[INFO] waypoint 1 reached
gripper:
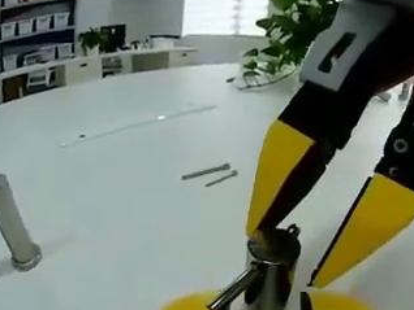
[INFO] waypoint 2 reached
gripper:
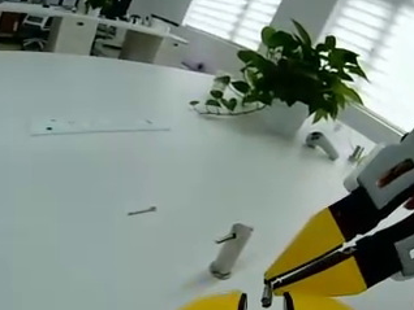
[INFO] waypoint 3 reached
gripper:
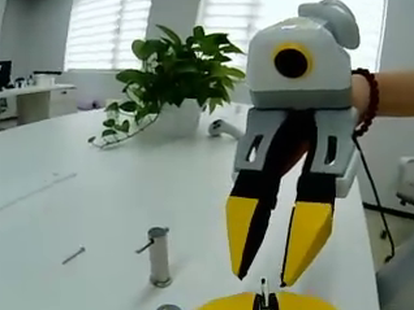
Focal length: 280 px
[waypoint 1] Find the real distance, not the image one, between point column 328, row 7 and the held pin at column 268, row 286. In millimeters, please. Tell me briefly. 807 millimetres
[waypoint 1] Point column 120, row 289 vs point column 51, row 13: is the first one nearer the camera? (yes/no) Yes
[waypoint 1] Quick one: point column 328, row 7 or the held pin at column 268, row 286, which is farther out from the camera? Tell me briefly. Probably point column 328, row 7.
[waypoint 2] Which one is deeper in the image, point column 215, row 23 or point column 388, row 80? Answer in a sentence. Point column 215, row 23 is the more distant one.
